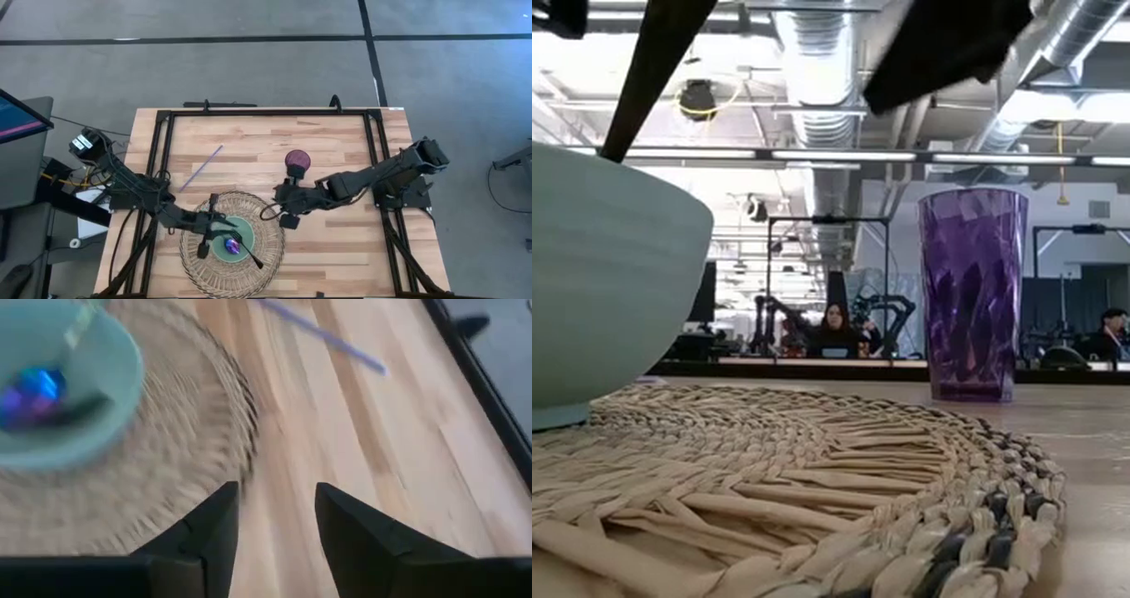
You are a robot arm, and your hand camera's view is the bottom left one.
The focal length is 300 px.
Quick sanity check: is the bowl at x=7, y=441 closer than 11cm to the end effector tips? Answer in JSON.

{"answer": false}

